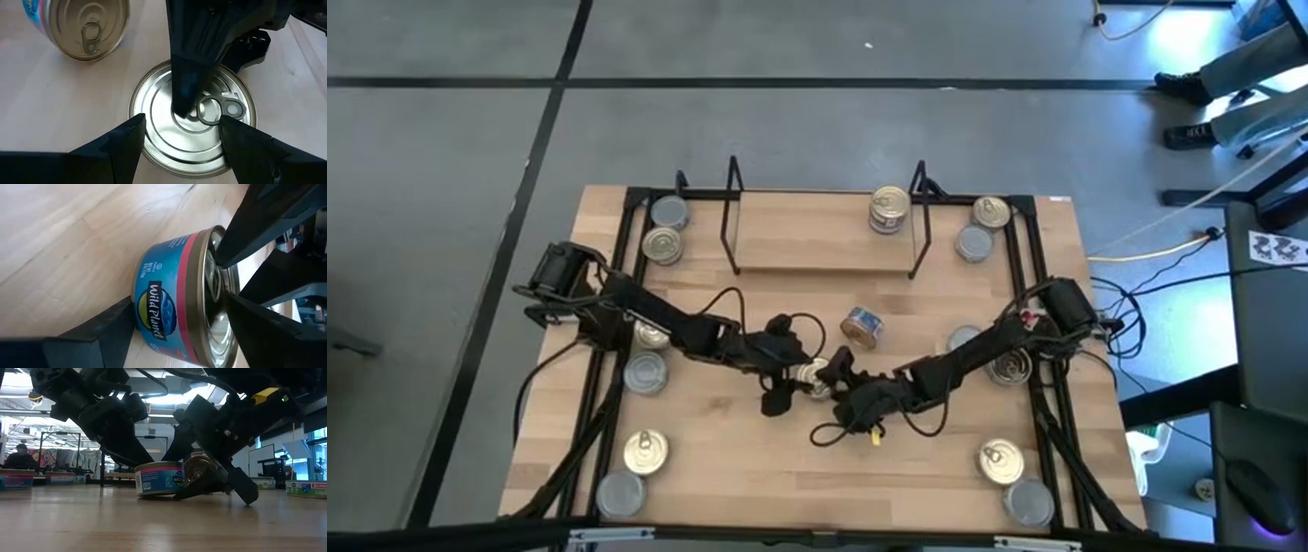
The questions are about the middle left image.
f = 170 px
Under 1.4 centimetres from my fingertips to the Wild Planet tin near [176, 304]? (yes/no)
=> no
